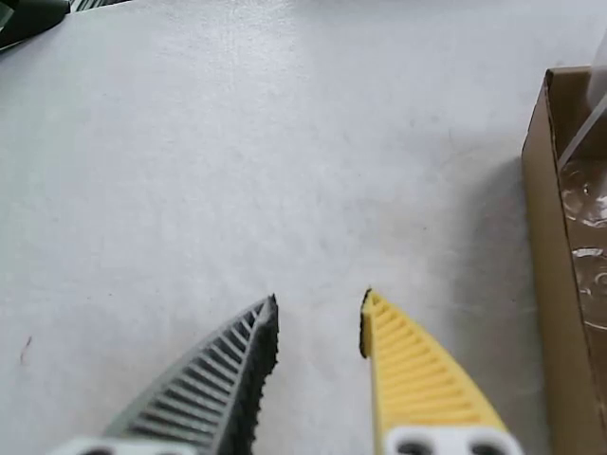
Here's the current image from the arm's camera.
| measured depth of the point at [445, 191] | 22.7 centimetres |
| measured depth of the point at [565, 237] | 15.0 centimetres |
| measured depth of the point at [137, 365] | 20.1 centimetres |
